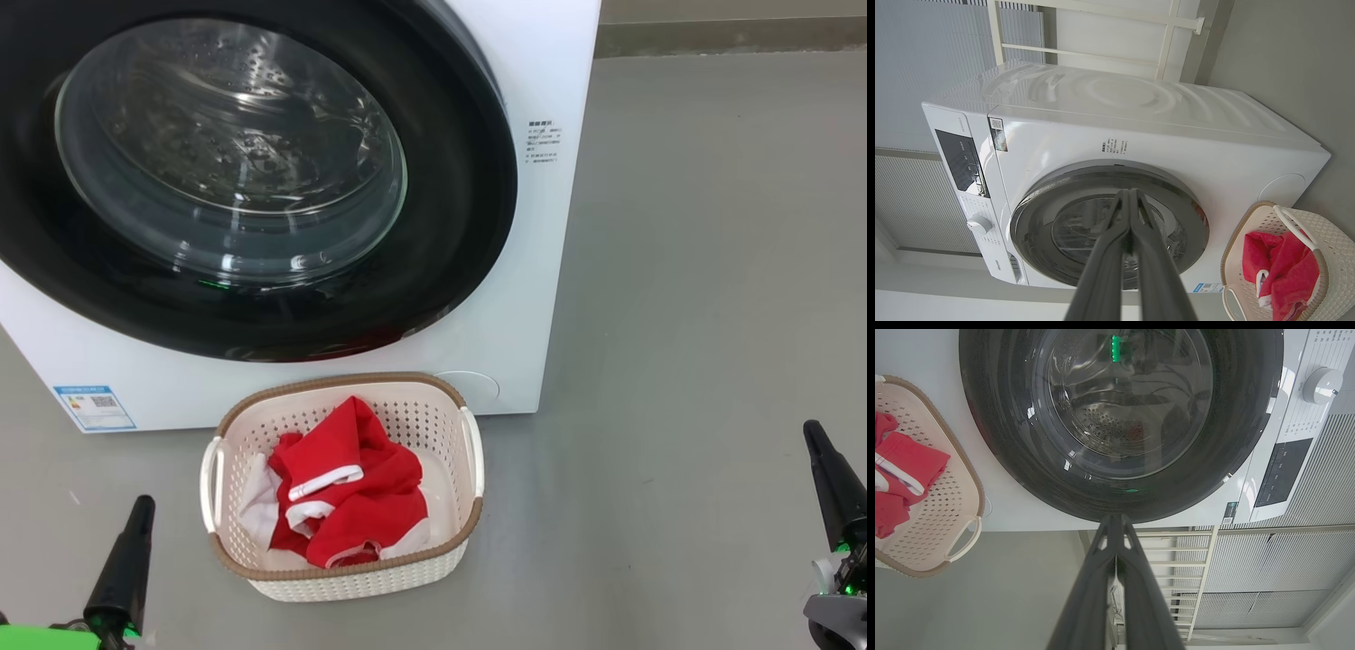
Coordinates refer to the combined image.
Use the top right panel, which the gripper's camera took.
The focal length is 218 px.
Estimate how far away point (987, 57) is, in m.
1.124
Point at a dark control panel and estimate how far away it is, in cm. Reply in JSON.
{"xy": [961, 162], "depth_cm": 44.8}
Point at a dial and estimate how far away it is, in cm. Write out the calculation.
Location: (979, 224)
Endpoints: (971, 216), (987, 232)
Size in pixels = √((987 - 971)² + (232 - 216)²) = 23 px
True size ≈ 5.3 cm
Distance = focal length · true size / size in pixels = 218 · 5.3 / 23 = 50.2 cm
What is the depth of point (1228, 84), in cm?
93.5
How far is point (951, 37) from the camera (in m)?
1.099
